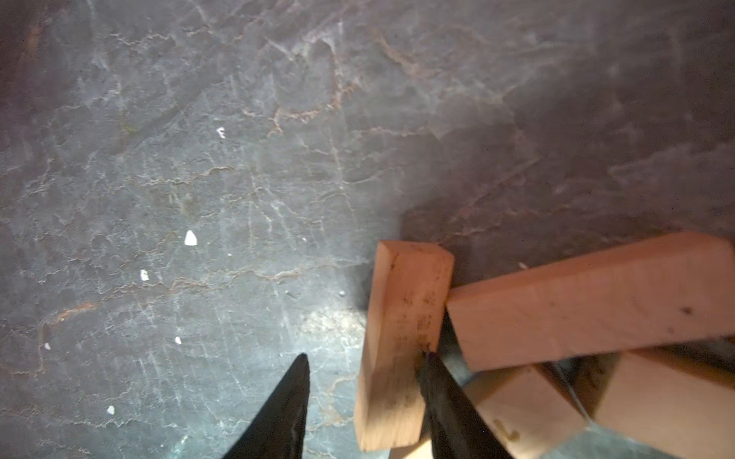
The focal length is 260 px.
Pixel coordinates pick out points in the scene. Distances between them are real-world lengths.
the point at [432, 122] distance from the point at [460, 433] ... 9 centimeters
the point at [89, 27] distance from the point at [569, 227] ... 26 centimeters
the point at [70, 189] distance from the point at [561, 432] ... 29 centimeters
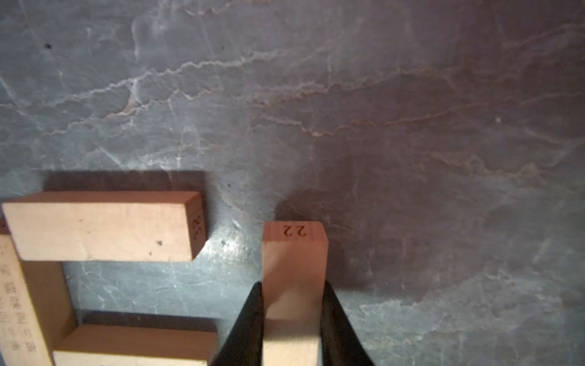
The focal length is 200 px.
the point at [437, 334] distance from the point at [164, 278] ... 14 centimeters
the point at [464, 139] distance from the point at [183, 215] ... 12 centimeters
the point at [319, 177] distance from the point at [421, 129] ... 5 centimeters
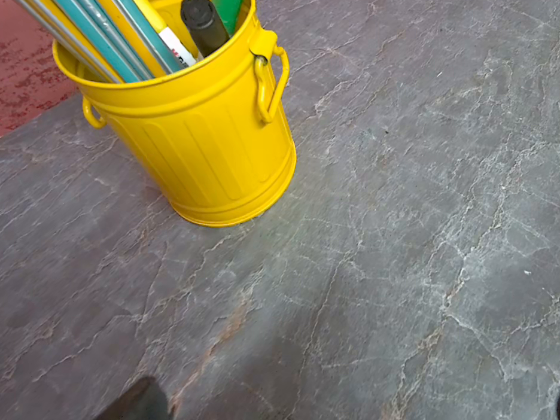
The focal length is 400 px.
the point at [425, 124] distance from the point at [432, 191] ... 6 centimeters
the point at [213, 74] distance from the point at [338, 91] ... 15 centimeters
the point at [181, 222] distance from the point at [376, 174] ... 13 centimeters
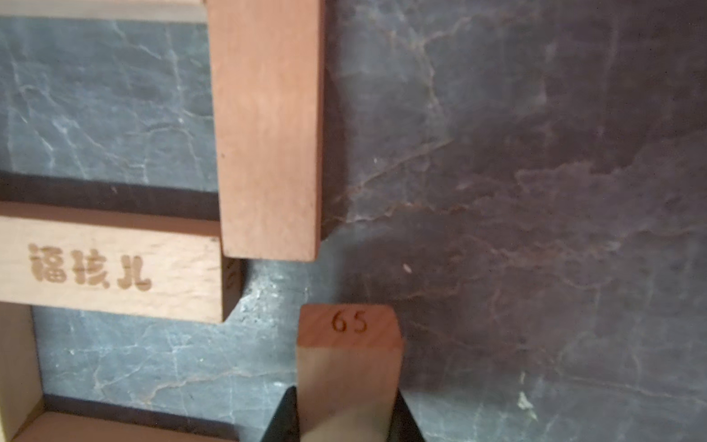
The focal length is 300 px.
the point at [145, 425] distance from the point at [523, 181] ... 15 centimeters
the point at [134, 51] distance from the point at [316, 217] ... 7 centimeters
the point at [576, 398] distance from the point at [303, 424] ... 9 centimeters
